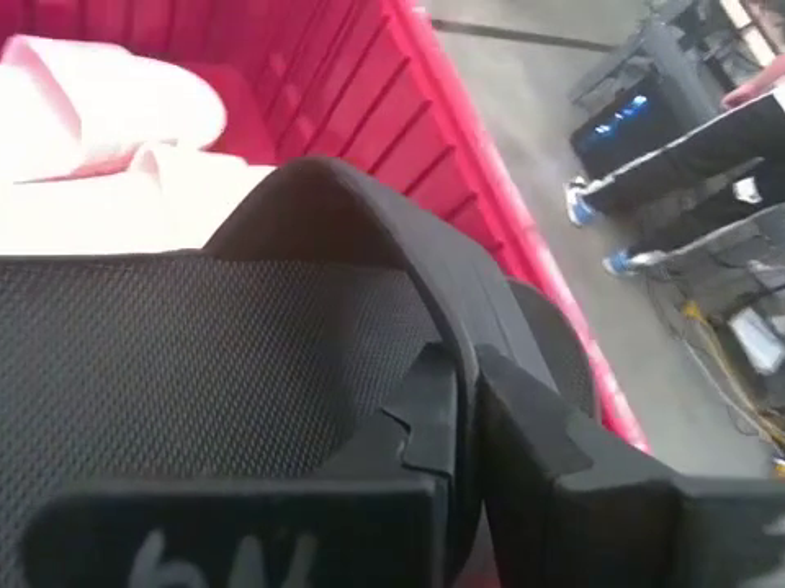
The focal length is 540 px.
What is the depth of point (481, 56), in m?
2.63
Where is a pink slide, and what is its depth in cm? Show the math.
Position in the image: (48, 115)
Edge pixels: (27, 37), (57, 177)
Size in pixels = sqrt((57 - 27)**2 + (177 - 37)**2) = 143 px
Real size ~ 9.4 cm
Distance from the camera = focal length * real size / size in pixels = 540 * 9.4 / 143 = 35.5 cm
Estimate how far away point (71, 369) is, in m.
0.11
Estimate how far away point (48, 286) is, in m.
0.12
